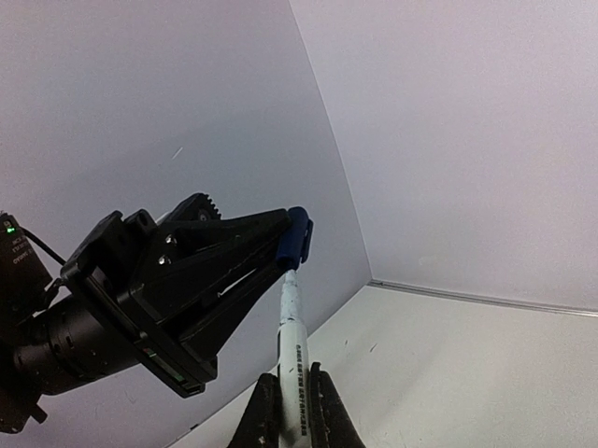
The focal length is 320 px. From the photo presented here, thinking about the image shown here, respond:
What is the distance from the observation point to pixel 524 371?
0.380 metres

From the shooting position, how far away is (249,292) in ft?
0.486

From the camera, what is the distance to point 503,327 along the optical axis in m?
0.490

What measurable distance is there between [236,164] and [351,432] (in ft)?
1.869

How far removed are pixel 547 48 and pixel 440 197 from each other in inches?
14.44

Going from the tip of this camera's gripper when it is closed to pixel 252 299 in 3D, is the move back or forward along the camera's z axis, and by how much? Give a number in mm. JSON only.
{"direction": "forward", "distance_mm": 56}

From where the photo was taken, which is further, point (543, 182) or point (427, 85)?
point (427, 85)

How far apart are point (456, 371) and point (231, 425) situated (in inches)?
15.81

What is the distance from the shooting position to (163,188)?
50.3 centimetres

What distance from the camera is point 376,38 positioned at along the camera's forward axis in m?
0.560

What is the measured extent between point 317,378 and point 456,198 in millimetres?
610

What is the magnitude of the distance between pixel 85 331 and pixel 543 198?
641 millimetres

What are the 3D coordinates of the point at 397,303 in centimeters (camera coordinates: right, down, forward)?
(24.1, 18.0, 69.5)

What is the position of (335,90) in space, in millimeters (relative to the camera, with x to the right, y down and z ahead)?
(102, -311, 696)

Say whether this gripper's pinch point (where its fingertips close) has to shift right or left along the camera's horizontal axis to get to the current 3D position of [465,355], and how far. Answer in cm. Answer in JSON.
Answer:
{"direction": "right", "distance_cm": 29.9}

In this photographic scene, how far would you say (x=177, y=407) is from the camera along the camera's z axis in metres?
0.509

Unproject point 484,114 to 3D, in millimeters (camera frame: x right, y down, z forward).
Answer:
(339, -195, 476)

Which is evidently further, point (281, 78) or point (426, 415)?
point (281, 78)

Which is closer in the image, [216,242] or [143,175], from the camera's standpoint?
[216,242]

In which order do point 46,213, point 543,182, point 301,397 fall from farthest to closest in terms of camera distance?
point 543,182 > point 46,213 > point 301,397

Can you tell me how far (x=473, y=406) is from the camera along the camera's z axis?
37.1 centimetres

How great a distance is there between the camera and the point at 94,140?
0.422 m

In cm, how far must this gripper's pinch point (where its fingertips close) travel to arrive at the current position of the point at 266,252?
7.0

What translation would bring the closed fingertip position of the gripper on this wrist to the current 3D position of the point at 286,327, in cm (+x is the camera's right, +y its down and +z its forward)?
(-0.4, -1.8, 0.8)

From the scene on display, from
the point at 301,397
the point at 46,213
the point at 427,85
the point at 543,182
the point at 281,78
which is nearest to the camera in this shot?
the point at 301,397

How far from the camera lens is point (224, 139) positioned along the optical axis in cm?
57.5

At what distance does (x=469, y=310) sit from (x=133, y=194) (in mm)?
661
